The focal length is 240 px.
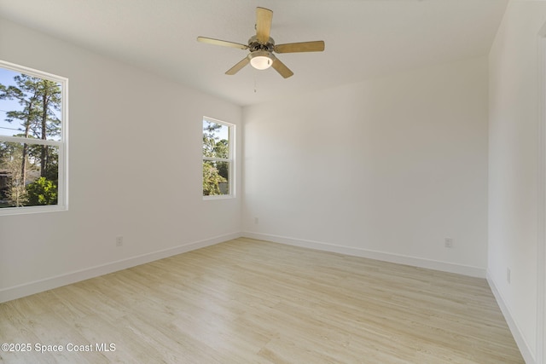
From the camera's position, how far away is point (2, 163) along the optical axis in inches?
95.3

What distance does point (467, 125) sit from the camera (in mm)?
3043

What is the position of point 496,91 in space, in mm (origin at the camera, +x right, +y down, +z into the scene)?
(2387, -968, 2588)

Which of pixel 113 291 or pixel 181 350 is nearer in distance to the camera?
pixel 181 350

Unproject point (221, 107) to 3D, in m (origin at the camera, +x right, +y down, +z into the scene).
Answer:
(-1.00, -1.43, 4.66)

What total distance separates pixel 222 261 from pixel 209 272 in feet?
1.42

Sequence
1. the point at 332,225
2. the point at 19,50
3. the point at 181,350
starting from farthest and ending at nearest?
the point at 332,225 > the point at 19,50 > the point at 181,350

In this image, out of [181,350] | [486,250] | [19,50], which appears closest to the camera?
[181,350]

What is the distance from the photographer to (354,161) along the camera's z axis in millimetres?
3854

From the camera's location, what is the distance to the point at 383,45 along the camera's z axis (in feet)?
9.03

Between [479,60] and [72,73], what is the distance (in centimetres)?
487

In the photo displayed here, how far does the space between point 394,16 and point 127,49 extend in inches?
116

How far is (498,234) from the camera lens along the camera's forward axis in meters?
2.45

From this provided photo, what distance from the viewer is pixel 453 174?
3131 mm

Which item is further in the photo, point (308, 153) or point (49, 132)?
point (308, 153)

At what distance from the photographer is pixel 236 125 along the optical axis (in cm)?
505

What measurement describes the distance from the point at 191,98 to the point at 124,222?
2.23 meters

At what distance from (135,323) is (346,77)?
3.88 m

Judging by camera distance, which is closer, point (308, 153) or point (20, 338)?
point (20, 338)

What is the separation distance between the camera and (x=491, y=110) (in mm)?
2771

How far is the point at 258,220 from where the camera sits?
16.1 ft

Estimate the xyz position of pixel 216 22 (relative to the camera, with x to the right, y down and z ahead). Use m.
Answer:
(-0.56, -1.57, 2.38)

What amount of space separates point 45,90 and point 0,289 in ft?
6.77
